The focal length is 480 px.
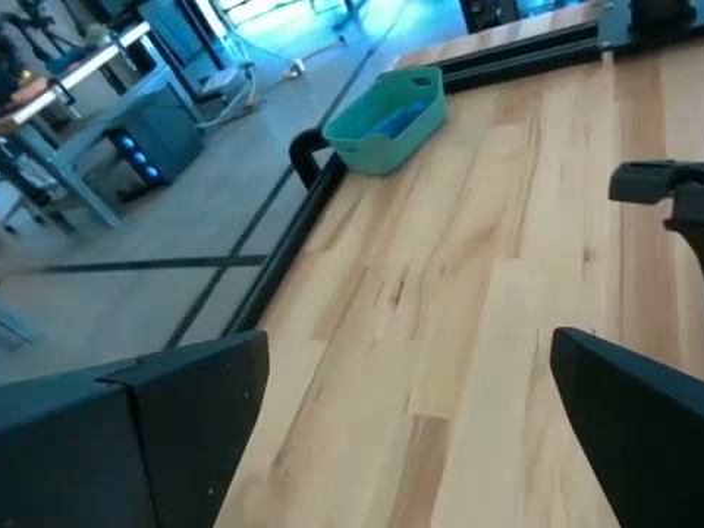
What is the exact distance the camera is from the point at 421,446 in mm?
316

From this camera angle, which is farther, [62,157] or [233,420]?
[62,157]

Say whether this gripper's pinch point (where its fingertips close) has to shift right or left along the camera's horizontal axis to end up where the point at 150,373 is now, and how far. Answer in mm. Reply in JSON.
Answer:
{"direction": "left", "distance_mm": 42}

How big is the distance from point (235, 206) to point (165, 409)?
2.705 metres

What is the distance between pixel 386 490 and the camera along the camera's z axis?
305mm

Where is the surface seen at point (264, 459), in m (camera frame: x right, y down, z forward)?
(-0.067, 0.150, 0.364)

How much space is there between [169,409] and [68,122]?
3757mm

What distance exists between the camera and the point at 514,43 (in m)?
0.647

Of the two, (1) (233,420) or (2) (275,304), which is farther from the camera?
(2) (275,304)

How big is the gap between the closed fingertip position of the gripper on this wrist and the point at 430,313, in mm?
292

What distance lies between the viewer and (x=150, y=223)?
3.027 meters

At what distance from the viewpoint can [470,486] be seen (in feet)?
0.935

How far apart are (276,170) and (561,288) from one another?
100.41 inches

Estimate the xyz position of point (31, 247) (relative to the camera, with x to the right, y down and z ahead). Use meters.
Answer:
(-2.443, -0.128, 3.668)

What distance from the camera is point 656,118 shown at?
0.443m

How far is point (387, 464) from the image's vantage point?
0.318 meters

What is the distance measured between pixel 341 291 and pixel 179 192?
2.983 meters

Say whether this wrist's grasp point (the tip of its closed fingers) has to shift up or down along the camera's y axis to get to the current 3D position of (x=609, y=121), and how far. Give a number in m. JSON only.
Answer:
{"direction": "up", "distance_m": 0.164}

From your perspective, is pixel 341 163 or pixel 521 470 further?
pixel 341 163

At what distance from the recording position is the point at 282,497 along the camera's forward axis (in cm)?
33.5

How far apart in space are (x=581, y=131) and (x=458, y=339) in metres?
0.271

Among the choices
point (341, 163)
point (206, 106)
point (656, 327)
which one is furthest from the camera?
point (206, 106)

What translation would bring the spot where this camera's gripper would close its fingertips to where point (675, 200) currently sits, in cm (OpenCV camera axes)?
(15.8, -5.4, 13.6)

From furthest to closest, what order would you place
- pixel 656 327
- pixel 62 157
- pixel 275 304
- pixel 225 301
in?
pixel 62 157
pixel 225 301
pixel 275 304
pixel 656 327

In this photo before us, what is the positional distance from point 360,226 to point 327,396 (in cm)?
20.8

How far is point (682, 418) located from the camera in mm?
66

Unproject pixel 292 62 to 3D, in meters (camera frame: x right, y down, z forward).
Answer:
(-0.475, -1.621, 3.841)
